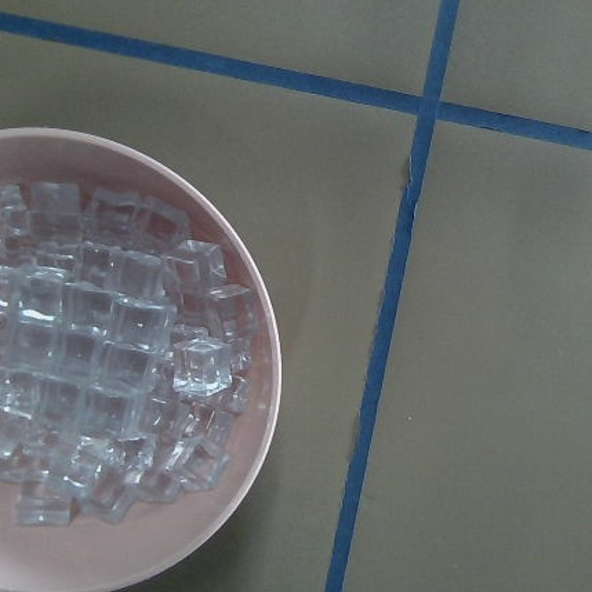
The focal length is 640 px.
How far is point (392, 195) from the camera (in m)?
0.36
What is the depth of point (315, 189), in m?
0.36
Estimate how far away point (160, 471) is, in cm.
32.8
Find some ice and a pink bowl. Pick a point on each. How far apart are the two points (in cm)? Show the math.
Ice: pixel (202, 362), depth ≈ 31.8 cm
Pink bowl: pixel (86, 558), depth ≈ 30.6 cm
Gap across the image ≈ 10.7 cm
Depth gap = 31.8 − 30.6 = 1.2 cm
Straight-line distance = √(gap across the image² + depth gap²) = √(10.7² + 1.2²) = 10.8 cm
